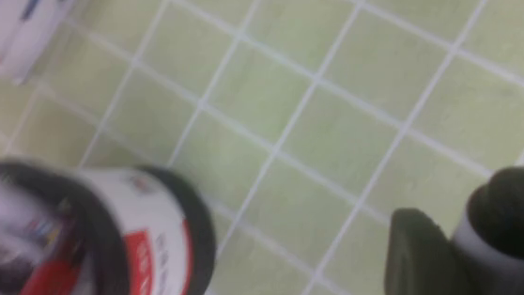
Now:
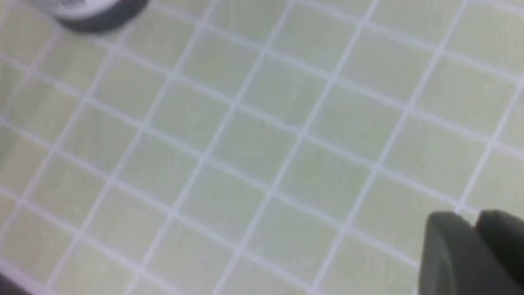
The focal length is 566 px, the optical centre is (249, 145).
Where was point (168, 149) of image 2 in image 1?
out of view
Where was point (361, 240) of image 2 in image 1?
out of view
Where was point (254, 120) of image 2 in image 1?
out of view
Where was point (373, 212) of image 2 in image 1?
out of view
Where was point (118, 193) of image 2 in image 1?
out of view
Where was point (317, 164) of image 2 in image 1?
out of view
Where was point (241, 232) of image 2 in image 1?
out of view
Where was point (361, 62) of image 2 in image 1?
out of view
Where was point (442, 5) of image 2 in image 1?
out of view
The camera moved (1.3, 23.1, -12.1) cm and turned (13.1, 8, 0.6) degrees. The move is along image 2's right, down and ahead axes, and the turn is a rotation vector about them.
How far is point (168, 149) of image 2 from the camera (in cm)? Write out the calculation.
In image 1: out of view, so can't triangulate
Depth by eye: about 35.7 cm
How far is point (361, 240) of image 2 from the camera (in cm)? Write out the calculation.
In image 1: out of view, so can't triangulate
Depth by eye: about 31.6 cm
